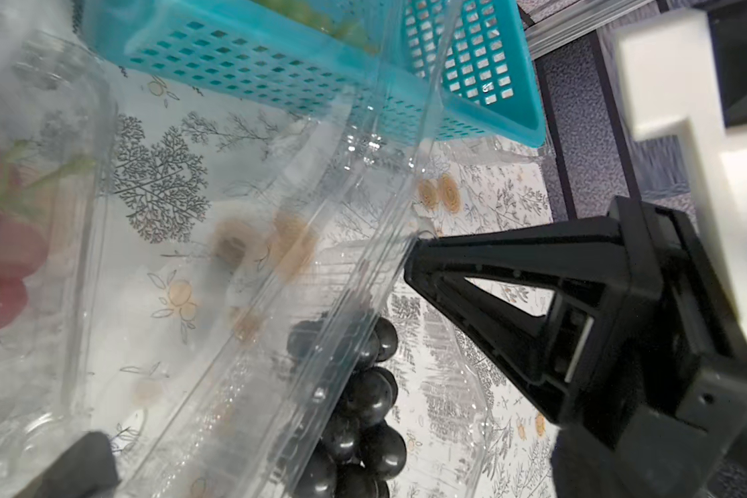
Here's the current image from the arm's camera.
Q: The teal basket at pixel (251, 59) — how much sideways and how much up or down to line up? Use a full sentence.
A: The planar move that aligns the end effector with the teal basket is 3.6 centimeters to the left and 4.4 centimeters up.
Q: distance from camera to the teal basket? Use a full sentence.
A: The teal basket sits 21.4 centimeters from the camera.
